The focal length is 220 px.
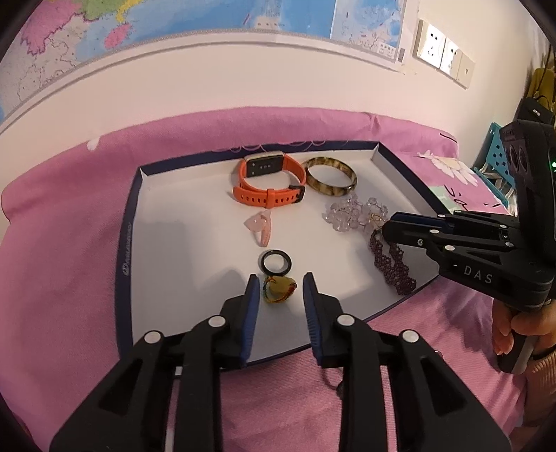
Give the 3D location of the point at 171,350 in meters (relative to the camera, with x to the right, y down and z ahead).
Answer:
(-0.040, 0.046, 0.063)

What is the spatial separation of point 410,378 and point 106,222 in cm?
24.9

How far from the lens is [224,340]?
7.1cm

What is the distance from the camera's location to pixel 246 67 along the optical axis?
220mm

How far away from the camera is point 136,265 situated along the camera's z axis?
130 millimetres

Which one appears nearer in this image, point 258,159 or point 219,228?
point 219,228

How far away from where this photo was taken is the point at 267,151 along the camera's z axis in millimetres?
219

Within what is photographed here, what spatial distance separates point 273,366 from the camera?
112mm

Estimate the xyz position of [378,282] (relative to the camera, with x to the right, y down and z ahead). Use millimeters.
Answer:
(80, 45, 155)

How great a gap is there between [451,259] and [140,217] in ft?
0.780

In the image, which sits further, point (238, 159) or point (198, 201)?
point (238, 159)

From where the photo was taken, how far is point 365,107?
0.312m

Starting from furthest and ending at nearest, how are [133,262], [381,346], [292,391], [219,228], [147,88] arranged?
[147,88], [219,228], [133,262], [292,391], [381,346]

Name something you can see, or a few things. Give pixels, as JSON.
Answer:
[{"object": "black ring", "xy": [276, 262]}, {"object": "amber ring", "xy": [278, 288]}, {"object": "blue perforated basket", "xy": [495, 156]}, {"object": "pink ring", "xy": [263, 225]}, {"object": "dark purple bead bracelet", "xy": [392, 265]}, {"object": "striped brown bangle", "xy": [331, 176]}]

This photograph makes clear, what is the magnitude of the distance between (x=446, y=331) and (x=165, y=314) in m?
0.220

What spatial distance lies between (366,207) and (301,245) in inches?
3.32

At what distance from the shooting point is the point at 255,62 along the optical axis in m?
0.218

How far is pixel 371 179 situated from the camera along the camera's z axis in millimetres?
246
